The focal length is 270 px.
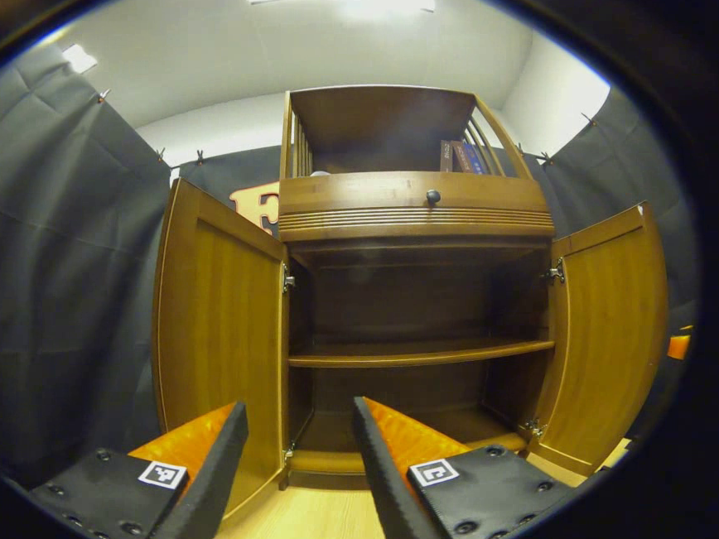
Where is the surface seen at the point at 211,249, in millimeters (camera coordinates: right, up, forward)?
(-151, 26, 242)

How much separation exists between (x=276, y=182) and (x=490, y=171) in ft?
2.805

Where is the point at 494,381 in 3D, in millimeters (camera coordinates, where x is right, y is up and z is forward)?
(460, -380, 701)

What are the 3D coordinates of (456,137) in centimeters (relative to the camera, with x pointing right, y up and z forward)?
(40.1, 55.7, 84.1)

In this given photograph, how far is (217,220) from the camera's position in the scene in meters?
0.257

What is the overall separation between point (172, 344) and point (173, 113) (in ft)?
10.434

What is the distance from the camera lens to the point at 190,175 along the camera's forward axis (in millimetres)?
1101

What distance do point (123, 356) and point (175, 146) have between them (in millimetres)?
2196

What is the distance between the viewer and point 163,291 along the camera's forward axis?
165mm

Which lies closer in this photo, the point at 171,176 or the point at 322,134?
the point at 322,134

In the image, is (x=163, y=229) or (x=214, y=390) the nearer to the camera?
(x=163, y=229)

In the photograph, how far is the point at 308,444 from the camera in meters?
0.543

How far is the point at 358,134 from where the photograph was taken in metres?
0.864

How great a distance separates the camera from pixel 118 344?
59.4cm

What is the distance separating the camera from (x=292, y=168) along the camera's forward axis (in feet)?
1.954

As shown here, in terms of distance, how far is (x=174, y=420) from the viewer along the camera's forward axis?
148 millimetres

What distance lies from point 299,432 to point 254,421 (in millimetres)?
359

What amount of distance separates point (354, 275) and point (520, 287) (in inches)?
19.55

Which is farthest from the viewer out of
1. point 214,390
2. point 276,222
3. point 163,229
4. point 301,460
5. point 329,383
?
point 276,222

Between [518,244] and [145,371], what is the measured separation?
1239 mm

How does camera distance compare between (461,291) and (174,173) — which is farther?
(174,173)

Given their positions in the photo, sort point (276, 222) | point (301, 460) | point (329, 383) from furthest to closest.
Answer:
point (276, 222)
point (329, 383)
point (301, 460)

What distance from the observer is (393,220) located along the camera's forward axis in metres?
0.481
